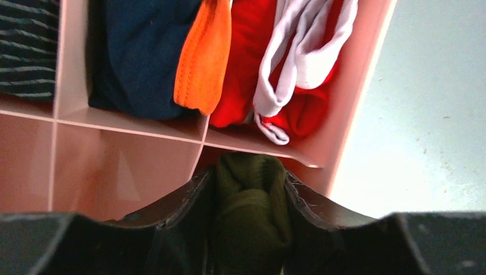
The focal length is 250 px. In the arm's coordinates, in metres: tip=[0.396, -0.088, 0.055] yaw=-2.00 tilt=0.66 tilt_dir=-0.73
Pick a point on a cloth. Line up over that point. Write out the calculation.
Cloth: at (252, 230)
Going straight down, the gripper lands at: (242, 169)
Offset right in the picture ~ -0.008 m (as if seen from straight overhead; perspective puts the point's pixel right of the landing spot)
Offset up in the picture ~ -0.002 m
Picture right, in the arm's axes = (cos(yaw), sin(yaw)) = (cos(-2.00), sin(-2.00)) = (-0.416, -0.909)
Picture up, in the arm's axes = (-sin(yaw), cos(yaw)) = (0.909, -0.416)
Move = offset right * picture right + offset up * picture up = -0.008 * (-0.416, -0.909) + (-0.002) * (0.909, -0.416) = (0.002, 0.008) m
Target = tip + move = (0.396, -0.088) + (0.002, 0.008) = (0.398, -0.080) m
Distance to move = sqrt(0.002**2 + 0.008**2) = 0.008 m
Lined up to begin with (within 0.02 m)? 0.008 < 0.02, so yes
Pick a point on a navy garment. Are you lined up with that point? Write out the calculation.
Navy garment: at (147, 24)
Going straight down, the gripper lands at: (242, 169)
Offset right in the picture ~ -0.043 m
Offset up in the picture ~ 0.075 m
Picture right, in the arm's axes = (cos(yaw), sin(yaw)) = (cos(-2.00), sin(-2.00)) = (-0.416, -0.909)
Picture up, in the arm's axes = (-sin(yaw), cos(yaw)) = (0.909, -0.416)
Move = offset right * picture right + offset up * picture up = -0.043 * (-0.416, -0.909) + 0.075 * (0.909, -0.416) = (0.086, 0.008) m
Target = tip + move = (0.396, -0.088) + (0.086, 0.008) = (0.482, -0.080) m
Distance to move = sqrt(0.086**2 + 0.008**2) = 0.086 m
Lined up (within 0.02 m)? 0.086 >= 0.02, so no
